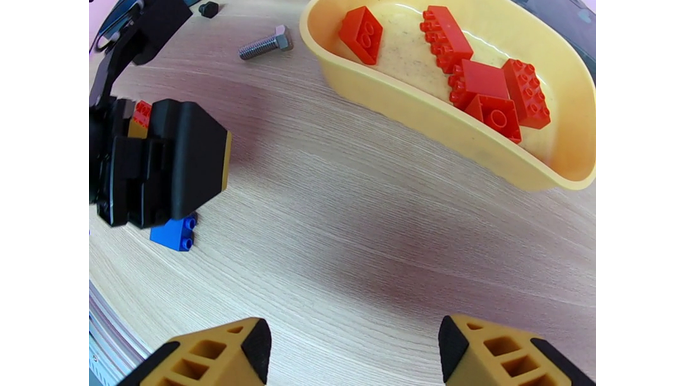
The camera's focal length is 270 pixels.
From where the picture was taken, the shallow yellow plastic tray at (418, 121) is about 16.7cm away.
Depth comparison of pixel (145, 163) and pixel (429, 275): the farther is pixel (429, 275).
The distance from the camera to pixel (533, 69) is 18.0cm.
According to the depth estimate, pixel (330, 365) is 16.8cm from the camera.
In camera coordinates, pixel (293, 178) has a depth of 19.2cm.
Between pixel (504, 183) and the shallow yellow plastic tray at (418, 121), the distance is 9.1cm.
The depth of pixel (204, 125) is 11.5cm.
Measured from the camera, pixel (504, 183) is 18.8cm away.
